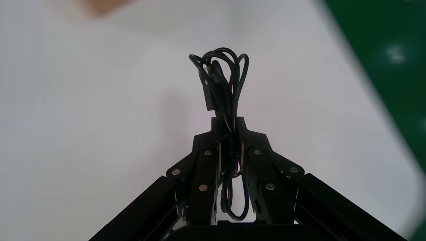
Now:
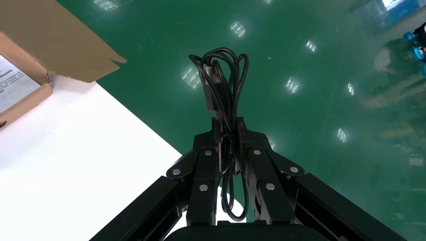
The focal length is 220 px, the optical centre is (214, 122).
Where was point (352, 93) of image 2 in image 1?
out of view
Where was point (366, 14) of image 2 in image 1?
out of view
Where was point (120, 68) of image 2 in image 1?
out of view
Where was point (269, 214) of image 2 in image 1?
on the gripper
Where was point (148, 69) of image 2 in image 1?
out of view
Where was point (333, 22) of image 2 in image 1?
out of view
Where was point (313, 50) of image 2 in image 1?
out of view
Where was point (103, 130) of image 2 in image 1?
[275, 24]
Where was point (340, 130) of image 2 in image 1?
out of view
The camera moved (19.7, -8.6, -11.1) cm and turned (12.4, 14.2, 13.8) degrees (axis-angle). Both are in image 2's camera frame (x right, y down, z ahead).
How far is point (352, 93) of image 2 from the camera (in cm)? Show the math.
Match in image 1: out of view, so can't triangulate
Depth by eye ≈ 85.2 cm
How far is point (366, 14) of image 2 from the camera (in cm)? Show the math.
Match in image 1: out of view, so can't triangulate
Depth by eye ≈ 101.9 cm
